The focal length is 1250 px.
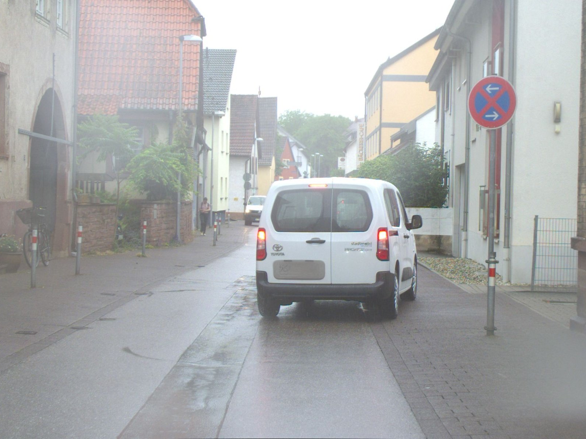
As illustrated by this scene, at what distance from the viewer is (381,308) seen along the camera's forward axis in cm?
1560

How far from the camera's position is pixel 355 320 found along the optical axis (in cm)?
1604

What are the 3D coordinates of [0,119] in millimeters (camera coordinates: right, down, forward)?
(-5087, -1736, 21785)

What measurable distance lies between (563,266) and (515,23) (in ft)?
19.2

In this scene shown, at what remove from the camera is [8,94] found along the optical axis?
2315 cm

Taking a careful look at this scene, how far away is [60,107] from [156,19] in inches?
548

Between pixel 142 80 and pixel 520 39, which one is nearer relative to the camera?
pixel 520 39

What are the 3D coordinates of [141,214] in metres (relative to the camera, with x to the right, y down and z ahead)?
(-4.47, -0.13, 37.01)

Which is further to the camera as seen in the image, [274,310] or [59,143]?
[59,143]

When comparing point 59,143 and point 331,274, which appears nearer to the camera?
point 331,274

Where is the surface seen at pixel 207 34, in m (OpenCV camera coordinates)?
(-2.84, -6.13, 41.68)

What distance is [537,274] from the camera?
23.0 metres

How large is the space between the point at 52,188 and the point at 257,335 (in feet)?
48.5

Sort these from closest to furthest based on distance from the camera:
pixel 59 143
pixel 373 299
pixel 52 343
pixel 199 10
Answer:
1. pixel 52 343
2. pixel 373 299
3. pixel 59 143
4. pixel 199 10

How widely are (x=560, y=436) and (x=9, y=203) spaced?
15.5 meters

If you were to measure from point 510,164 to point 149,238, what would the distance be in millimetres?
13301

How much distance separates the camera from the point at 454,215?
39.4 m

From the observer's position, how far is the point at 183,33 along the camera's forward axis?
41.6 m

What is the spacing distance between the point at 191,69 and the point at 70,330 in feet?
90.9

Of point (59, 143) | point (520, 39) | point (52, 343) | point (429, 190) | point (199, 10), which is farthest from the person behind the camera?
point (199, 10)

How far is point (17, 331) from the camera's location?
13.4m

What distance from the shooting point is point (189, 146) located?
38267 mm

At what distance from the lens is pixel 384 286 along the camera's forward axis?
15.3m
